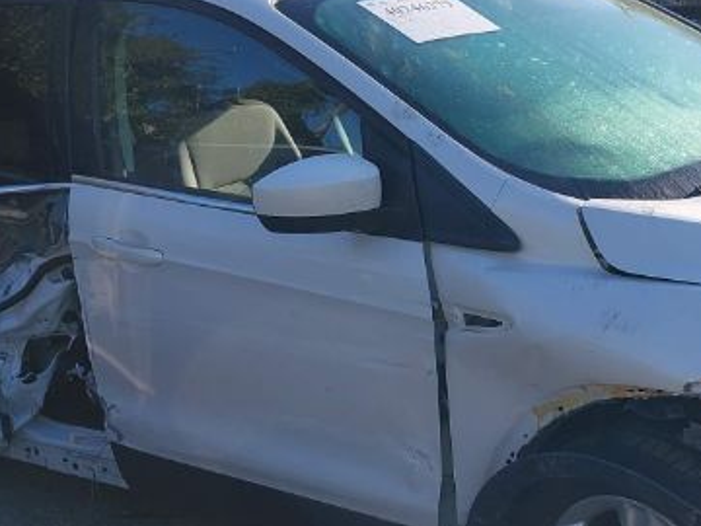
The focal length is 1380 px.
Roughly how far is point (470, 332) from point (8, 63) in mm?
1896

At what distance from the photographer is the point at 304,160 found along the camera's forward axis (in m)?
3.28

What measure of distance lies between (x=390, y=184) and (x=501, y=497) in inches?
30.7

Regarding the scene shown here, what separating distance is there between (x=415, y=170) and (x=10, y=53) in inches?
63.4

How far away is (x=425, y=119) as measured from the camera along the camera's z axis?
3307 mm

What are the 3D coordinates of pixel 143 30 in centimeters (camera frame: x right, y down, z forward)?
(-57, -65, 396)

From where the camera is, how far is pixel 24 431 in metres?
4.48

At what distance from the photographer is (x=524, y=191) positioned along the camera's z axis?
3119mm

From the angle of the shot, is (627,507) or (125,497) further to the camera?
(125,497)

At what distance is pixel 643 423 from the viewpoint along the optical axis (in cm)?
292

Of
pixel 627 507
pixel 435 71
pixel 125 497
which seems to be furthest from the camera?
pixel 125 497

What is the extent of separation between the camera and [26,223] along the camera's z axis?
14.5 ft

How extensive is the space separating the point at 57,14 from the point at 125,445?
126 cm

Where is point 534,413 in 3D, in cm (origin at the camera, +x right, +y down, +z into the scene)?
(41, 34, 306)

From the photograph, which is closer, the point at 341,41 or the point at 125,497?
the point at 341,41

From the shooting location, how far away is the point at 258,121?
3777 mm

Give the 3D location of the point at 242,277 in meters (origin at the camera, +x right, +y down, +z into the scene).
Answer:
(-0.27, 0.04, 3.58)

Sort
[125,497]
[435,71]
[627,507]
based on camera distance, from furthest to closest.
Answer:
1. [125,497]
2. [435,71]
3. [627,507]

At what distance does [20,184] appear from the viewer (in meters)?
4.22

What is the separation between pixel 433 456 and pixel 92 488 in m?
1.94

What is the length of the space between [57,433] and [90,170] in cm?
92

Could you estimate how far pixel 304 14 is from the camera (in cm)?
360
